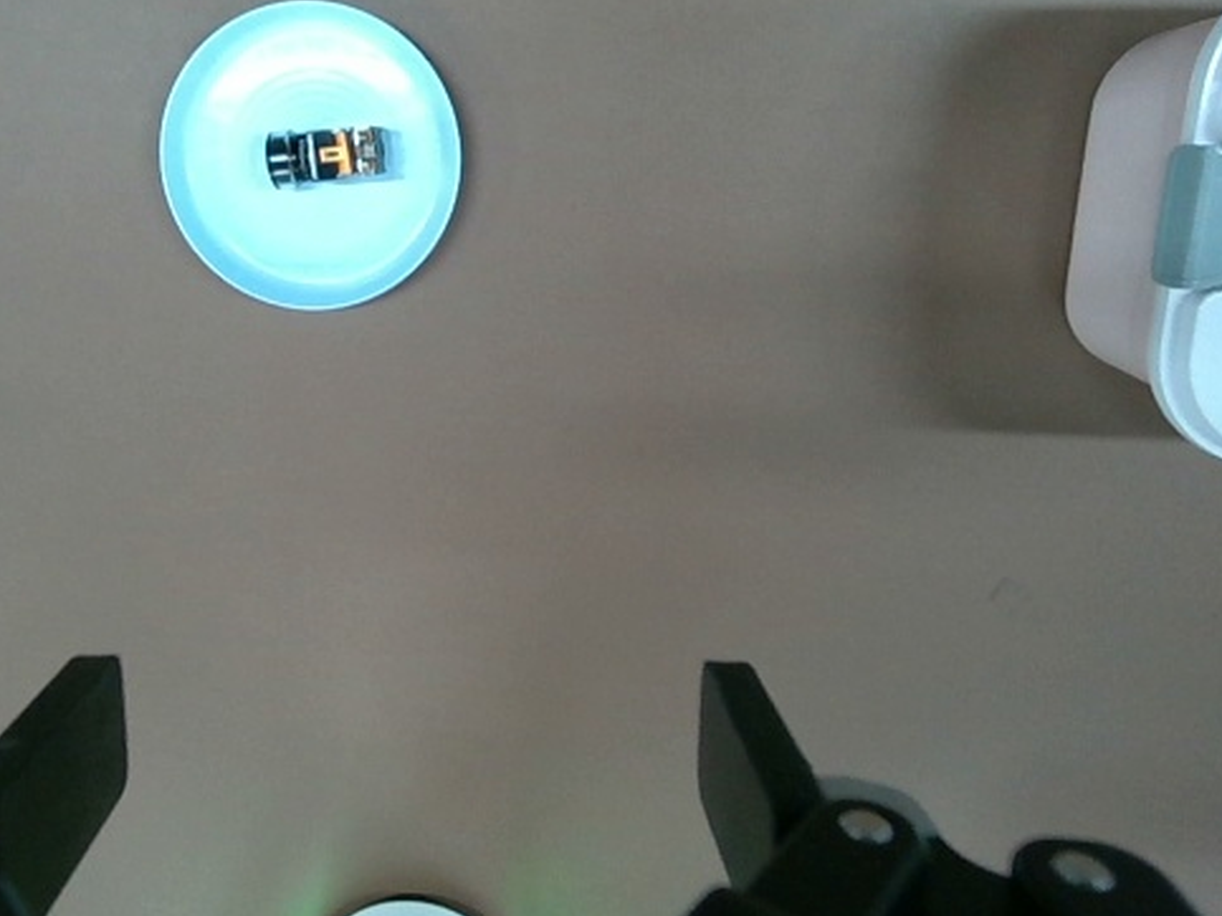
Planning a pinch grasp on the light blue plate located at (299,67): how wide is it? approx. 0.184 metres
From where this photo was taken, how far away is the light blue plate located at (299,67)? approx. 0.599 metres
